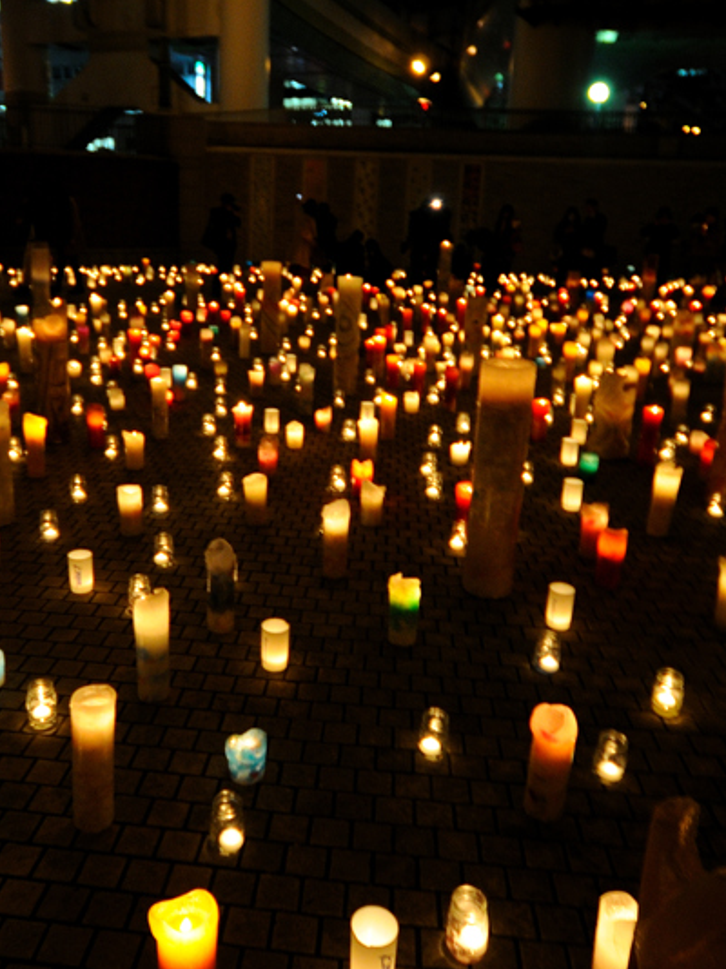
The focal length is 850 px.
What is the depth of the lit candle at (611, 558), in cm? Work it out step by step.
Endpoints: (614, 528), (606, 588)
Real size ≈ 37.1 cm
Size in the image = √((614 - 606)² + (588 - 528)²) = 61 px
Depth = focal length · real size / size in the image = 850 · 37.1 / 61 = 517.0 cm
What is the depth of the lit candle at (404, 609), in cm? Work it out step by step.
Endpoints: (404, 575), (404, 646)
Real size ≈ 36.8 cm
Size in the image = 646 - 575 = 71 px
Depth = focal length · real size / size in the image = 850 · 36.8 / 71 = 440.6 cm
